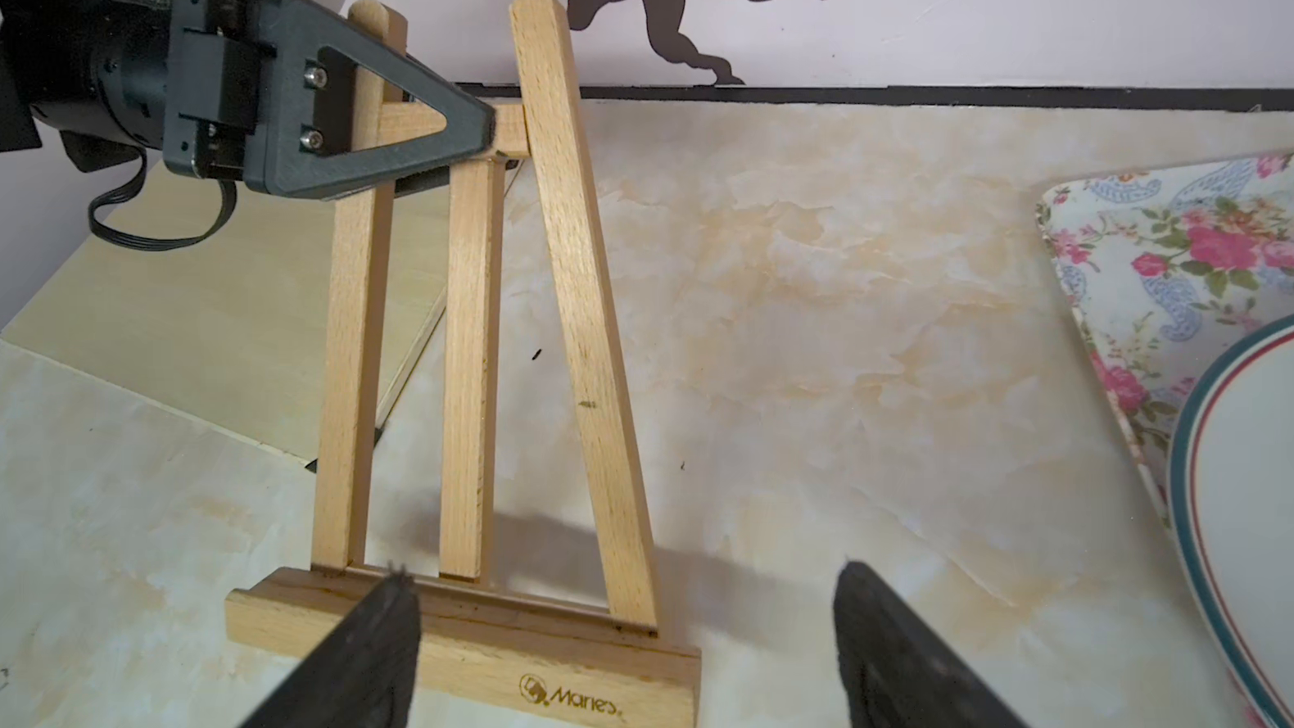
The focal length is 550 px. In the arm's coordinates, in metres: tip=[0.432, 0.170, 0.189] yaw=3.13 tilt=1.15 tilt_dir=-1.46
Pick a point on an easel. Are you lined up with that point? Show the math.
Easel: at (576, 663)
Going straight down, the gripper lands at: (738, 695)
Error right in the picture: about -0.047 m
Error up in the picture: about 0.004 m
Picture right, in the arm's axes = (cos(yaw), sin(yaw)) = (cos(3.13), sin(3.13)) = (-1.000, 0.012)
Picture up, in the arm's axes = (-sin(yaw), cos(yaw)) = (-0.012, -1.000)
Move = error right * picture right + error up * picture up = -0.047 * (-1.000, 0.012) + 0.004 * (-0.012, -1.000) = (0.047, -0.005) m
Target = tip + move = (0.432, 0.170) + (0.047, -0.005) = (0.479, 0.165) m
Distance to move = sqrt(0.047^2 + (-0.005)^2) = 0.047 m
Lined up (within 0.02 m)? 0.047 >= 0.02, so no
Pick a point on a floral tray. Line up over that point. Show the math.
Floral tray: at (1199, 250)
Going straight down, the gripper lands at: (738, 695)
Error right in the picture: about 0.245 m
Error up in the picture: about 0.164 m
Picture right, in the arm's axes = (cos(yaw), sin(yaw)) = (cos(3.13), sin(3.13)) = (-1.000, 0.012)
Picture up, in the arm's axes = (-sin(yaw), cos(yaw)) = (-0.012, -1.000)
Move = error right * picture right + error up * picture up = 0.245 * (-1.000, 0.012) + 0.164 * (-0.012, -1.000) = (-0.247, -0.161) m
Target = tip + move = (0.432, 0.170) + (-0.247, -0.161) = (0.185, 0.009) m
Distance to move = sqrt((-0.247)^2 + (-0.161)^2) = 0.295 m
Lined up before moving (within 0.02 m)? 0.295 >= 0.02, so no
